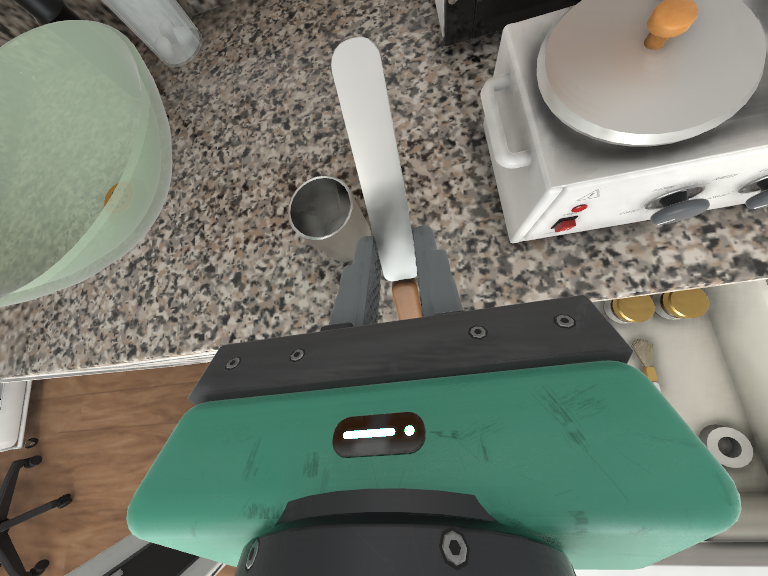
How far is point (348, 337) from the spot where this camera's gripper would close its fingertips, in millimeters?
94

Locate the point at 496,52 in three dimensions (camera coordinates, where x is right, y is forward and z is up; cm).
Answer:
(15.4, 37.4, 32.2)

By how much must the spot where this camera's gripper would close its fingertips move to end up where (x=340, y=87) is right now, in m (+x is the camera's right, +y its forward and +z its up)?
(-0.027, -0.042, 0.063)

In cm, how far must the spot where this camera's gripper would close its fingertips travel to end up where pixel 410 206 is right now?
21.1

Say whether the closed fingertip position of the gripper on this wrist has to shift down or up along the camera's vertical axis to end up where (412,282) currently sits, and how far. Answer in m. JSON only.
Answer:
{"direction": "down", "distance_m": 0.022}

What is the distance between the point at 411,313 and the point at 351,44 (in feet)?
0.444

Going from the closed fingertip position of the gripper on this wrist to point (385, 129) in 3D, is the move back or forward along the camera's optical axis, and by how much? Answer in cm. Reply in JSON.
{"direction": "back", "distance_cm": 3.5}

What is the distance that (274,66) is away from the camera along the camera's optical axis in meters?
0.447

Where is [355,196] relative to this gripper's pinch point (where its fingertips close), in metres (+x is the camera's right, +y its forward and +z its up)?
(-0.046, 0.211, 0.100)

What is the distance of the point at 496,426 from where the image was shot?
2.03 inches

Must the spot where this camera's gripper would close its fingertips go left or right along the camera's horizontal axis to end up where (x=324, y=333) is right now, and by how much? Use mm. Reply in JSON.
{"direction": "left", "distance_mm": 26}

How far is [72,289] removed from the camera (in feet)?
1.440

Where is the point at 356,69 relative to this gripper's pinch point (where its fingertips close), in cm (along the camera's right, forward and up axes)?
(-1.9, -4.5, 6.9)

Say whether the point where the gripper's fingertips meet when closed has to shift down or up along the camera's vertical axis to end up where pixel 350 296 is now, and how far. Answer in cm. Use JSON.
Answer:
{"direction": "down", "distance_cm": 2.9}

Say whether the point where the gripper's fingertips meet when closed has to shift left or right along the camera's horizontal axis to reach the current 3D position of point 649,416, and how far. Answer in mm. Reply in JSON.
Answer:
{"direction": "right", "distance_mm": 39}

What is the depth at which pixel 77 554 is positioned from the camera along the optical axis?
1330 millimetres

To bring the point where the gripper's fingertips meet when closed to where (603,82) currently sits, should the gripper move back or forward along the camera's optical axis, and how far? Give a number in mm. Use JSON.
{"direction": "forward", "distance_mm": 28}

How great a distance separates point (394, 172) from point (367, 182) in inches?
0.57

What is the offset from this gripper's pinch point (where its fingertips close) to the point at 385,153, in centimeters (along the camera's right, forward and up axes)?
(-0.7, -3.0, 4.0)
